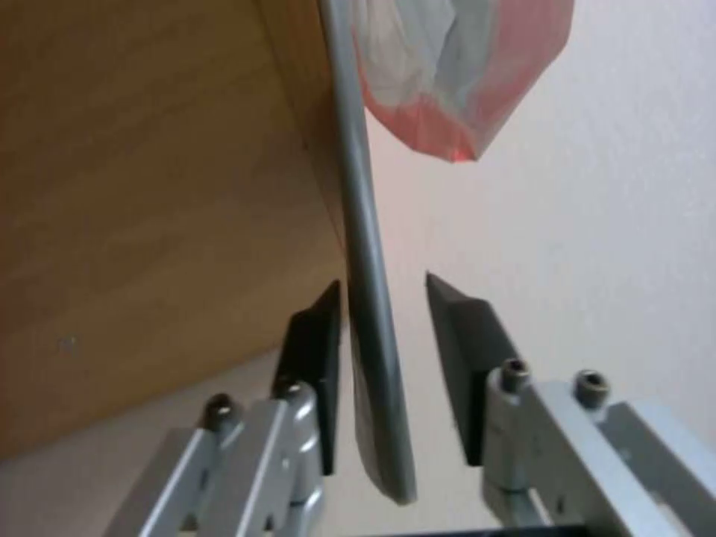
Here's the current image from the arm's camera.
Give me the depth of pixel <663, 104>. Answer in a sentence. In this image, the depth of pixel <663, 104> is roughly 34 centimeters.
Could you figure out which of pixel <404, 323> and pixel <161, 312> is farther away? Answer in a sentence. Of pixel <404, 323> and pixel <161, 312>, the one with the larger depth is pixel <404, 323>.
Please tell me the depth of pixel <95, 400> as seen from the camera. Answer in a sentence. The depth of pixel <95, 400> is 27 centimeters.
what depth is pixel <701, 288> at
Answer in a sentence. The camera is separated from pixel <701, 288> by 30 centimeters.
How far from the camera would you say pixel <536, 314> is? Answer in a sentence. Pixel <536, 314> appears at a camera distance of 31 centimeters.
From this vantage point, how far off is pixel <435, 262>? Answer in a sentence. Relative to the camera, pixel <435, 262> sits at a depth of 33 centimeters.
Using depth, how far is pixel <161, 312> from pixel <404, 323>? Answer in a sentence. The vector from pixel <161, 312> to pixel <404, 323> has a length of 19 centimeters.
